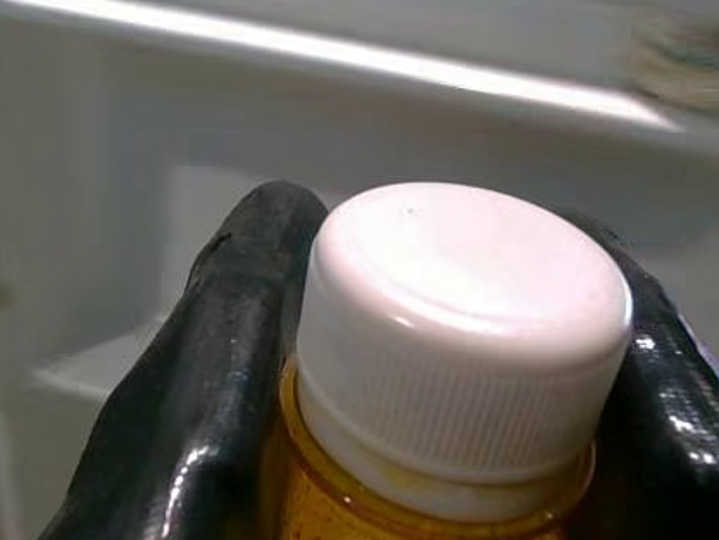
Q: Work out how far the point at x=100, y=169 is from the white cap seen at x=459, y=320. A rough figure will do.
A: 36 centimetres
Q: Which is farther from the spot the photo was taken from, the point at x=530, y=264 or the point at x=100, y=169?
A: the point at x=100, y=169
Q: how far apart the point at x=2, y=321 and the point at x=452, y=200
A rough figure will do.
A: 36 centimetres
